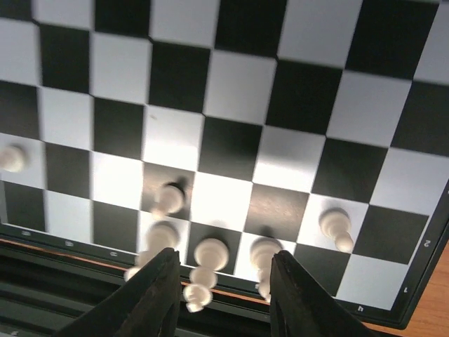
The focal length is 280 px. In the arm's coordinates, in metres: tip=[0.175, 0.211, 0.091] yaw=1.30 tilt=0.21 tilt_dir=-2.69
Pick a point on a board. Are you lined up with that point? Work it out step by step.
Board: pixel (287, 111)
Where the gripper would land: (244, 197)
Offset right in the image ≈ 0.021 m
Offset up in the image ≈ 0.047 m
Image right, in the arm's axes = (cos(yaw), sin(yaw)) = (cos(1.30), sin(1.30)) = (0.267, 0.964)
Image up, in the arm's axes = (-sin(yaw), cos(yaw)) = (-0.964, 0.267)
Move = offset right × image right + offset up × image up = 0.021 × (0.267, 0.964) + 0.047 × (-0.964, 0.267) = (-0.040, 0.033) m
Target = tip + move = (0.175, 0.211) + (-0.040, 0.033) = (0.135, 0.244) m
Distance to move = √((-0.040)² + 0.033²) = 0.052 m
Lined up (within 0.02 m)? 0.052 ≥ 0.02, so no
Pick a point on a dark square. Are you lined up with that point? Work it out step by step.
Dark square: pixel (304, 88)
Where the gripper would land: (244, 197)
Offset right in the image ≈ 0.028 m
Offset up in the image ≈ 0.059 m
Image right, in the arm's axes = (cos(yaw), sin(yaw)) = (cos(1.30), sin(1.30)) = (0.267, 0.964)
Image up, in the arm's axes = (-sin(yaw), cos(yaw)) = (-0.964, 0.267)
Move = offset right × image right + offset up × image up = 0.028 × (0.267, 0.964) + 0.059 × (-0.964, 0.267) = (-0.049, 0.043) m
Target = tip + move = (0.175, 0.211) + (-0.049, 0.043) = (0.126, 0.254) m
Distance to move = √((-0.049)² + 0.043²) = 0.065 m
Lined up (within 0.02 m)? 0.065 ≥ 0.02, so no
